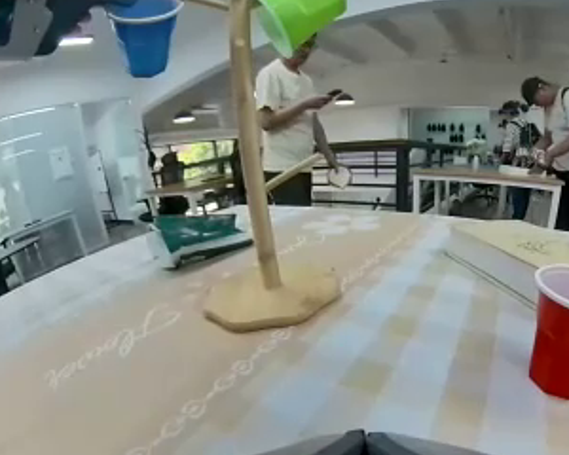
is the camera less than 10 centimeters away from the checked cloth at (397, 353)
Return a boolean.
False
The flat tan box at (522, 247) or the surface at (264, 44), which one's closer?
The flat tan box at (522, 247)
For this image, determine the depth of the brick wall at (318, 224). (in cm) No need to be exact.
Not visible
